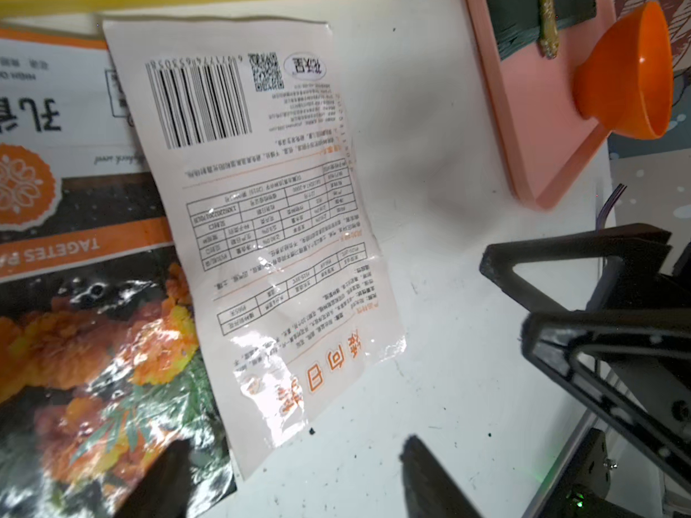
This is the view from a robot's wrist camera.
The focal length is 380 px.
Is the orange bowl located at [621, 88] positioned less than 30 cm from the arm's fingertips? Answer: no
